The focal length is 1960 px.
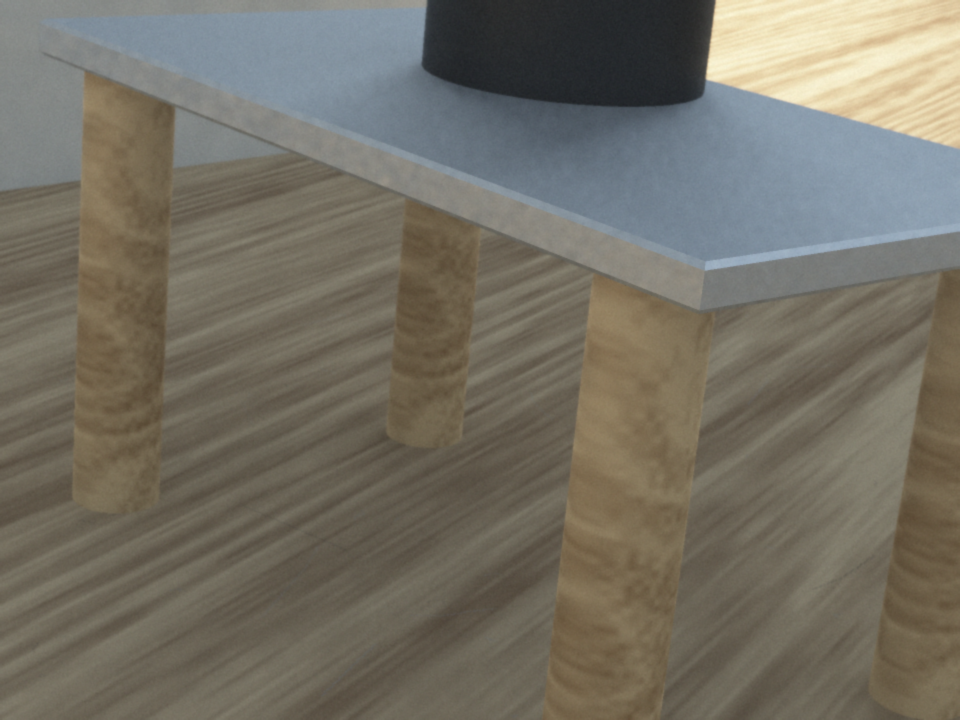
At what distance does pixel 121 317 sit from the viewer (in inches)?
16.79

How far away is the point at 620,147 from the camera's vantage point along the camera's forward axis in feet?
1.15

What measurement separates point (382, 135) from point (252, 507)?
0.14 metres

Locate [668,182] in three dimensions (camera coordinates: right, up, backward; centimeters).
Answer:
(3.2, 3.0, -32.8)

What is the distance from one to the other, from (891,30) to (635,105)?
958mm

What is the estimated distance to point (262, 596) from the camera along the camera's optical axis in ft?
1.34

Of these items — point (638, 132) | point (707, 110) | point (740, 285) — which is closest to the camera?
point (740, 285)

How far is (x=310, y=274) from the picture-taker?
2.084ft

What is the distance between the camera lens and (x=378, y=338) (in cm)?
57.8

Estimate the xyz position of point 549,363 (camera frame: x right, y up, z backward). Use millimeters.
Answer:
(20, -1, -571)

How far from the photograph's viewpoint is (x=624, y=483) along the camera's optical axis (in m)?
0.30

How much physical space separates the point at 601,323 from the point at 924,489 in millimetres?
101

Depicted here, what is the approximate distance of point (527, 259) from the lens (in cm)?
67.7

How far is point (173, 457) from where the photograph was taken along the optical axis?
0.48 m

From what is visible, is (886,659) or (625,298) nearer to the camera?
(625,298)

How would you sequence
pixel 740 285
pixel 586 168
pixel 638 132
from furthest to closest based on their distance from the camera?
pixel 638 132, pixel 586 168, pixel 740 285

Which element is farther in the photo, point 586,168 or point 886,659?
point 886,659

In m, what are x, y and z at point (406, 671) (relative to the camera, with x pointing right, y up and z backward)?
(-0.014, -0.061, -0.382)

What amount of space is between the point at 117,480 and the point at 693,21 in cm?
16.3

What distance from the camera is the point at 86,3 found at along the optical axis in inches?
27.70

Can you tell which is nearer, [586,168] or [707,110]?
[586,168]

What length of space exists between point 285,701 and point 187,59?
129mm

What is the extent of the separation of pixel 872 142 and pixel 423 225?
0.14 metres
